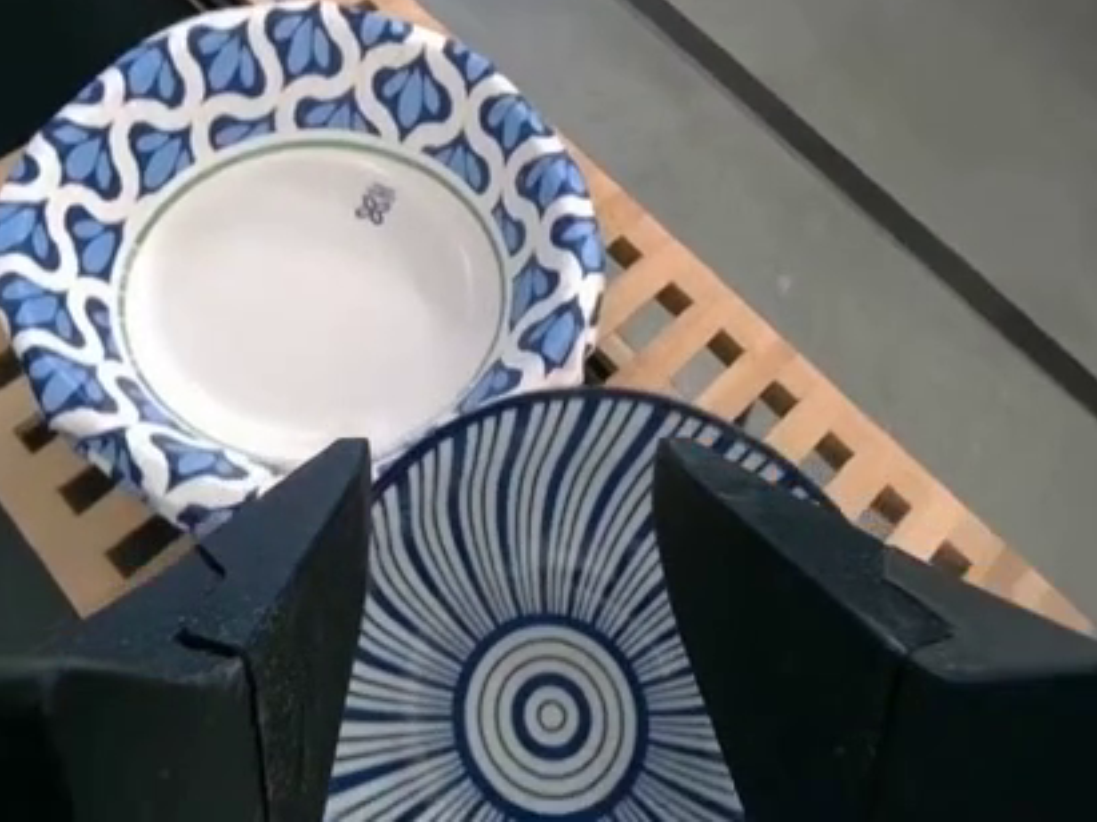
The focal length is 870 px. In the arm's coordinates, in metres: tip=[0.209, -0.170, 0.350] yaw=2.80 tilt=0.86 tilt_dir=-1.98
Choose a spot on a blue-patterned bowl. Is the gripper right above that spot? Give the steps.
Blue-patterned bowl: pixel (300, 257)
Spot straight below the gripper: (472, 619)
Offset right in the picture ≈ -0.055 m
Offset up in the picture ≈ 0.143 m
Picture right, in the arm's axes = (cos(yaw), sin(yaw)) = (cos(2.80), sin(2.80)) = (-0.942, 0.335)
Picture up, in the arm's axes = (-sin(yaw), cos(yaw)) = (-0.335, -0.942)
Move = offset right × picture right + offset up × picture up = -0.055 × (-0.942, 0.335) + 0.143 × (-0.335, -0.942) = (0.004, -0.153) m
New position = tip + move = (0.209, -0.170) + (0.004, -0.153) = (0.213, -0.323) m
Length of the move = √(0.004² + (-0.153)²) = 0.153 m
Lined up (within 0.02 m)? 0.153 ≥ 0.02, so no
